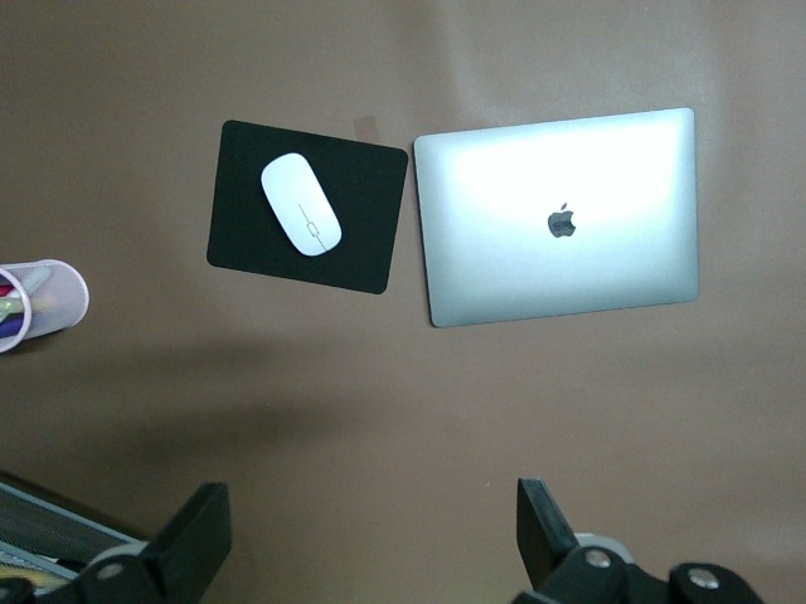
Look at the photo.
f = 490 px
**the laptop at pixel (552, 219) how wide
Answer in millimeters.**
~210mm

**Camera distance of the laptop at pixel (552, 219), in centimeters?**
~53.6cm

